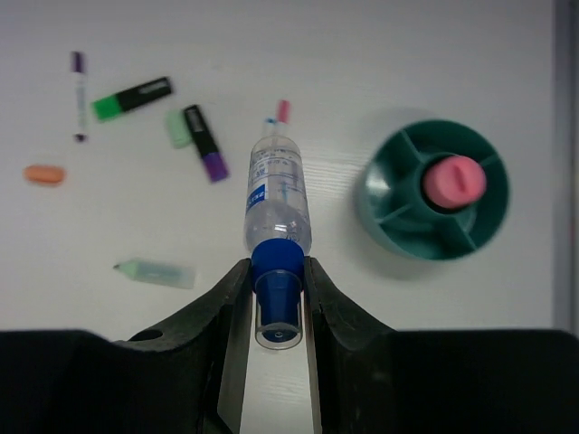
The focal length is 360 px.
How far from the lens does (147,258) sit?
1.476ft

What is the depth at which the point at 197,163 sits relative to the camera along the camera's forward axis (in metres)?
0.46

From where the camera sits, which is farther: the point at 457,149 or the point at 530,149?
the point at 530,149

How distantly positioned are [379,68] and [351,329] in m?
0.47

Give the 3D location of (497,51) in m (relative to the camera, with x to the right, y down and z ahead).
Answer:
(0.276, -0.225, 0.475)

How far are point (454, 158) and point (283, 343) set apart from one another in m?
0.25

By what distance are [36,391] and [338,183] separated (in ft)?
1.44

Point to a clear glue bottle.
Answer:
[277, 204]

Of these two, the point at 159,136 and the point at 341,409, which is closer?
the point at 341,409

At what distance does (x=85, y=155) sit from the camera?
464 millimetres

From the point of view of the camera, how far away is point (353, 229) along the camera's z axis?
1.483ft

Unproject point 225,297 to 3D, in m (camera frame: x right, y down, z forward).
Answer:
(-0.019, 0.022, 0.101)

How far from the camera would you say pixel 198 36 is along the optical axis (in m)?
0.48

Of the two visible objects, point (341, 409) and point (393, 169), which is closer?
point (341, 409)

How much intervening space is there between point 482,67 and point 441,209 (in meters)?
0.26

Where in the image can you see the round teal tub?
[384,227]

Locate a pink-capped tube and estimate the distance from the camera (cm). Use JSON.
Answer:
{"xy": [455, 180], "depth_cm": 30.3}

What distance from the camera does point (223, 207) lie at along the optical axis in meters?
0.46

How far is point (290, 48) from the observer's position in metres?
0.48

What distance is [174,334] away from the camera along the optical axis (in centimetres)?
7.3
